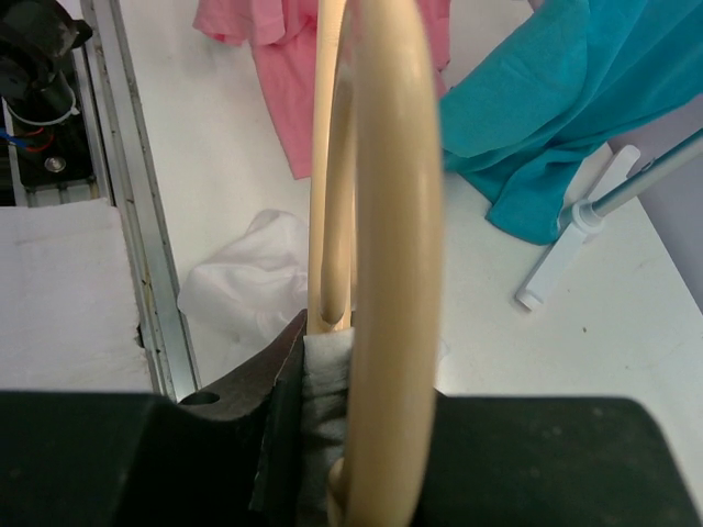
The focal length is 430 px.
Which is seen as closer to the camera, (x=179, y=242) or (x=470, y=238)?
(x=179, y=242)

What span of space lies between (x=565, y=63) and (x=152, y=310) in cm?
43.5

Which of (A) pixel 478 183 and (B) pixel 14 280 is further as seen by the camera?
(A) pixel 478 183

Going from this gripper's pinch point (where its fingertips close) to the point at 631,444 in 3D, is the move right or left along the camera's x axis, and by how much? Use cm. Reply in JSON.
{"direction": "right", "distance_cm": 2.8}

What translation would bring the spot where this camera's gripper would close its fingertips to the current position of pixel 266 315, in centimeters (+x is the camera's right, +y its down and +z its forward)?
(-8.7, 3.3, 31.9)

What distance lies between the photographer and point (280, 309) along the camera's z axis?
47.2 cm

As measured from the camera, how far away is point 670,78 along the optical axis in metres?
0.482

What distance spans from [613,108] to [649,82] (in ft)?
0.154

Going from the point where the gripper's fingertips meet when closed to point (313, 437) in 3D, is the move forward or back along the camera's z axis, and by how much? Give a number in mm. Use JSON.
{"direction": "back", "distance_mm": 65}

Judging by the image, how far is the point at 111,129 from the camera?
1.695ft

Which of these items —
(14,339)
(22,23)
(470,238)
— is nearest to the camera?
(22,23)

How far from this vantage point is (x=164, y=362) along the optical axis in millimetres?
431

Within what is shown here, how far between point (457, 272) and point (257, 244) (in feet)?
0.831

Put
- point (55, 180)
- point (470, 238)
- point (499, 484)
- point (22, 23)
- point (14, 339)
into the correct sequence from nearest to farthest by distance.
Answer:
point (499, 484) < point (22, 23) < point (14, 339) < point (55, 180) < point (470, 238)

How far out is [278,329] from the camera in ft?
1.532

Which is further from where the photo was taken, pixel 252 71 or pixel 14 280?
pixel 252 71

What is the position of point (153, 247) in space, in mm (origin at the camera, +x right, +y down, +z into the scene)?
(-219, -25, 472)

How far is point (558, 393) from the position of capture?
1.732ft

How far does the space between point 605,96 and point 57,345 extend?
0.665 meters

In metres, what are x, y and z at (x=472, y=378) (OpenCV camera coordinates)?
(0.143, 0.128, 0.507)

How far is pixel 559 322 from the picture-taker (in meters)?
0.566

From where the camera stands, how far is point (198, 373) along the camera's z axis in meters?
0.434

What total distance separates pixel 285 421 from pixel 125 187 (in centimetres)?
50.3

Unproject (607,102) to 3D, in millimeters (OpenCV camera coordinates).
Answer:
(316, -207, 525)

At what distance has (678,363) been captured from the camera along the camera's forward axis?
59.2 centimetres

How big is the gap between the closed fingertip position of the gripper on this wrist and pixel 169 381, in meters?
0.341

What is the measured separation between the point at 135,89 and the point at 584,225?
626 millimetres
